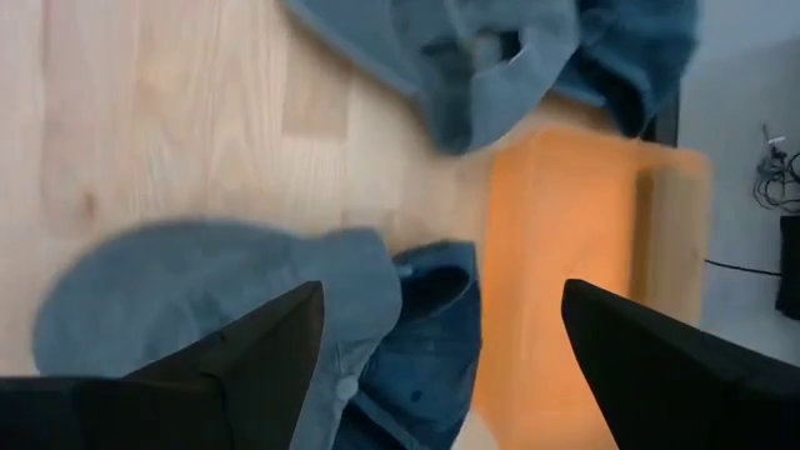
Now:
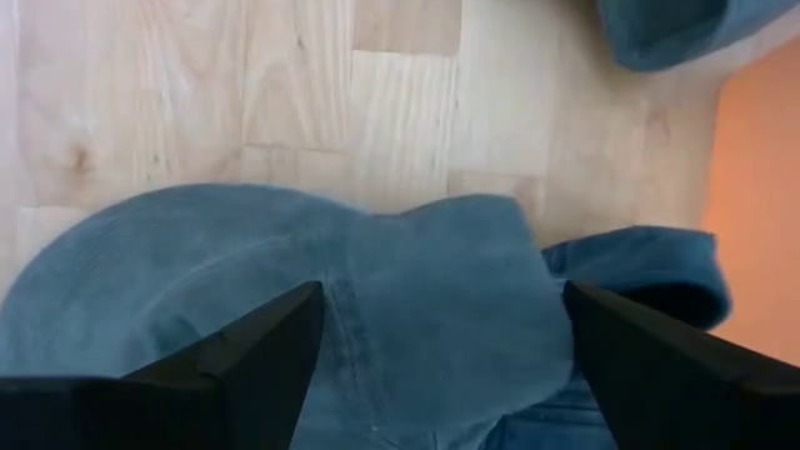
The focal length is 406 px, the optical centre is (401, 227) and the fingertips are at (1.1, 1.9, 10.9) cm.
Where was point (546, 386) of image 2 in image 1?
[391, 325]
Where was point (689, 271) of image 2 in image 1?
[457, 257]
